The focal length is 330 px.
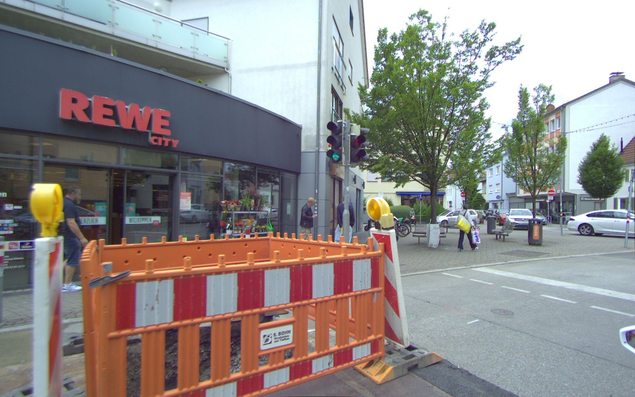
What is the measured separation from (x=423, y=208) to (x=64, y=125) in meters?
32.3

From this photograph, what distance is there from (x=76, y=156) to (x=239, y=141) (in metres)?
3.83

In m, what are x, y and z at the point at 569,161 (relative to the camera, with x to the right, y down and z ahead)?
(25.41, -3.85, 33.22)

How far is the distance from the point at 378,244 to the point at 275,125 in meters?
8.72

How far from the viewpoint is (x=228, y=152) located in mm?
9075

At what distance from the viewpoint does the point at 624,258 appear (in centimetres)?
923

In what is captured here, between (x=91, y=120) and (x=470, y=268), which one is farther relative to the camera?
(x=470, y=268)

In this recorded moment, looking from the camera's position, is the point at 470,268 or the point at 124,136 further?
the point at 470,268

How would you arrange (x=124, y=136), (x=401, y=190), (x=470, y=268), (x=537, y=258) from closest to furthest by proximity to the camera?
1. (x=124, y=136)
2. (x=470, y=268)
3. (x=537, y=258)
4. (x=401, y=190)

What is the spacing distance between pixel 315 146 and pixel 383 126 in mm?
2749

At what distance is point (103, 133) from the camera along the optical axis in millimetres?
6702

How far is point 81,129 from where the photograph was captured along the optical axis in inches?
253

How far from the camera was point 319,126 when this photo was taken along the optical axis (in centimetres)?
1239

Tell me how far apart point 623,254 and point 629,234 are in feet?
32.9

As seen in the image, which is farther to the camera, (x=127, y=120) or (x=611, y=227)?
(x=611, y=227)

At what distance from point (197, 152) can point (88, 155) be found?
2294 millimetres

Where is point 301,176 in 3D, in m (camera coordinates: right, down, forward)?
(-0.71, -0.89, 12.44)

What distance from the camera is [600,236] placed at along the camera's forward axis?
15809mm

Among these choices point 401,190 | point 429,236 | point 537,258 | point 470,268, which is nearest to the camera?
point 470,268

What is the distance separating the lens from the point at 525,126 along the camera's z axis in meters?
15.7

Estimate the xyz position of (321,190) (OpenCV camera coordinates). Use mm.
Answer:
(56, -396, 12245)

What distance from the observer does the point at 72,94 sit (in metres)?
6.29

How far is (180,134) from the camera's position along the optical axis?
7.89 m
